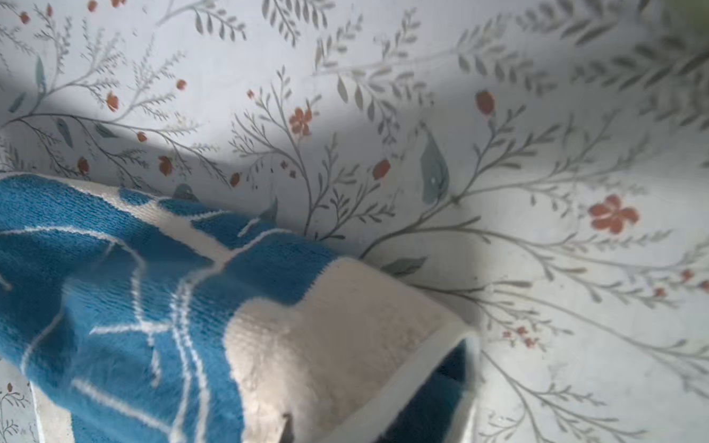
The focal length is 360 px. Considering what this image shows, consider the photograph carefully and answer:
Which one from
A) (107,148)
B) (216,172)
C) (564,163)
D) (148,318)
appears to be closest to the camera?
(148,318)

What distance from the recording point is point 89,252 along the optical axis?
17.4 centimetres

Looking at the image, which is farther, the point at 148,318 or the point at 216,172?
the point at 216,172

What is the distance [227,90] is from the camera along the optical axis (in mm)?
192

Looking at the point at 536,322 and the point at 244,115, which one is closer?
the point at 536,322

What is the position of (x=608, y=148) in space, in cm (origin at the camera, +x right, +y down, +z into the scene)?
(9.5, -2.6, 15.0)

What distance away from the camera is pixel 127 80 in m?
0.21

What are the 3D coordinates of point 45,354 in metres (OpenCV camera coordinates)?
(-0.142, 0.057, 0.147)

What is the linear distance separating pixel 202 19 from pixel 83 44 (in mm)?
97

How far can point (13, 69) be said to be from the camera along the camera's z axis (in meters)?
0.24

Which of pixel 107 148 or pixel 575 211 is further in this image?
pixel 107 148

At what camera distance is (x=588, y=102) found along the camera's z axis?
149mm

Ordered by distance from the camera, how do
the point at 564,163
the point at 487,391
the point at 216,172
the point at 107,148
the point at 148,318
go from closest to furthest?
1. the point at 148,318
2. the point at 564,163
3. the point at 487,391
4. the point at 216,172
5. the point at 107,148

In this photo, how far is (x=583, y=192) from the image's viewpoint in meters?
0.15

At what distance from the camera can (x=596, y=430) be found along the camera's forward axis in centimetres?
16.7

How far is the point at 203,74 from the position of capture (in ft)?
0.64

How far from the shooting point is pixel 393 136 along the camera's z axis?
0.17m

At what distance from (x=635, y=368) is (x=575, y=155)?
0.09 m

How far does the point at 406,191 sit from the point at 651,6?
102 mm

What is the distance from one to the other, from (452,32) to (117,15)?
19.6 cm

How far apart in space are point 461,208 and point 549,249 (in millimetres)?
38

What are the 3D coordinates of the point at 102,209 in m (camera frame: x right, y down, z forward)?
(-0.139, -0.006, 0.181)

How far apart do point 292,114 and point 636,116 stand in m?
0.14
